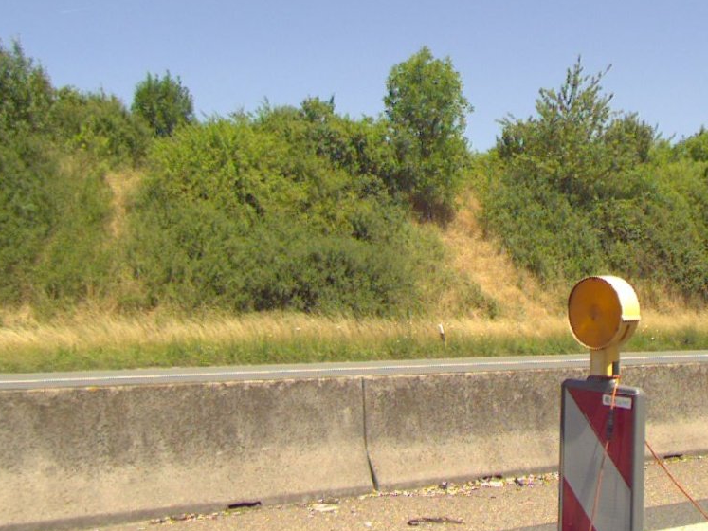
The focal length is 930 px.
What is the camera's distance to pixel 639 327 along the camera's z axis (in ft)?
103

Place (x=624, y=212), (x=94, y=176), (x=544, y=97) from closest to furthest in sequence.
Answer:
(x=94, y=176) → (x=624, y=212) → (x=544, y=97)

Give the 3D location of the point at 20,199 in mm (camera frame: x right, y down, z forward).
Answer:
(-9568, -1805, 27728)

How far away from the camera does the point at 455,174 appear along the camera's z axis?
125 feet

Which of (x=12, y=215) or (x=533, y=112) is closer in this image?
(x=12, y=215)

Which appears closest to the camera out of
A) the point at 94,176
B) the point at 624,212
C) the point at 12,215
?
the point at 12,215

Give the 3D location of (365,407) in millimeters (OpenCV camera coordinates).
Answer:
(95, 1005, 6884)

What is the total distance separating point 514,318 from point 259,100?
541 inches

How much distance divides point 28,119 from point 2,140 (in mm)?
1604

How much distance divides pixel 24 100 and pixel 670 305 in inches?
984

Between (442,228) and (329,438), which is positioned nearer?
(329,438)

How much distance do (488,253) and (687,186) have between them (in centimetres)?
1317

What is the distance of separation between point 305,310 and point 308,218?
3.98 meters

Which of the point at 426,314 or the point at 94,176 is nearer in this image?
the point at 426,314

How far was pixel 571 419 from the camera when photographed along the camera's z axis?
7780 mm

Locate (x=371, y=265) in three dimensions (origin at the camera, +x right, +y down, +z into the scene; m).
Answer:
(0.59, 0.01, 30.28)

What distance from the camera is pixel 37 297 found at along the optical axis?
1004 inches

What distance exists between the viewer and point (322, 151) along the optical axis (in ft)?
109

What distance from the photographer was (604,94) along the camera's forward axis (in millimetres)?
40791

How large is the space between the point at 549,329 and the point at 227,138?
42.3 ft

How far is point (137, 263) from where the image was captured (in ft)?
92.5

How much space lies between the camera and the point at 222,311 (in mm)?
27314

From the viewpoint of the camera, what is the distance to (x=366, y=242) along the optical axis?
31251 millimetres
